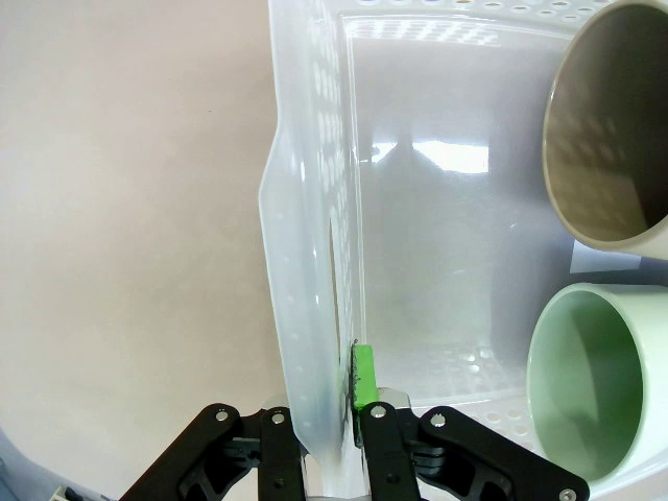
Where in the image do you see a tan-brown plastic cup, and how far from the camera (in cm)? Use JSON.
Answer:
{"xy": [611, 125], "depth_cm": 13.6}

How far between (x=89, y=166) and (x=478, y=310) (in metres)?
0.223

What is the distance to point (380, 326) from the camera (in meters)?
0.193

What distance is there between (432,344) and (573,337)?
7.7 cm

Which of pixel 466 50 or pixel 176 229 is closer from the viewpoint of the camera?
pixel 466 50

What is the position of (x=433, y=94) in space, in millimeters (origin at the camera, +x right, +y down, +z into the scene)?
(46, -74, 160)

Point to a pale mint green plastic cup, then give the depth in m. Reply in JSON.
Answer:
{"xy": [590, 387], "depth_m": 0.164}

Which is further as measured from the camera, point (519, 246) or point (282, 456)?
point (519, 246)

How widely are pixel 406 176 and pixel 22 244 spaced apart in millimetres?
252

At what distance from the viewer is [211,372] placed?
210 mm

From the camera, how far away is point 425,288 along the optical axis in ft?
0.601

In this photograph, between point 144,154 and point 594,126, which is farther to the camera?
point 144,154

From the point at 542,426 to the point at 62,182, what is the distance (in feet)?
0.989

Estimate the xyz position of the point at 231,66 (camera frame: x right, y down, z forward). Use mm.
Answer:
(-45, -84, 150)

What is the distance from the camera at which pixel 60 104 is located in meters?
0.162

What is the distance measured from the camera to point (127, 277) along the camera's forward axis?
194mm

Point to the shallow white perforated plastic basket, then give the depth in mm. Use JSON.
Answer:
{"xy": [314, 240], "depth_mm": 85}

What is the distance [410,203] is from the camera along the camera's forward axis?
0.173 m

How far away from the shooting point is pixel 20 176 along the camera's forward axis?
0.592 feet

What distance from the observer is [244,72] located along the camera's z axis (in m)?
0.150
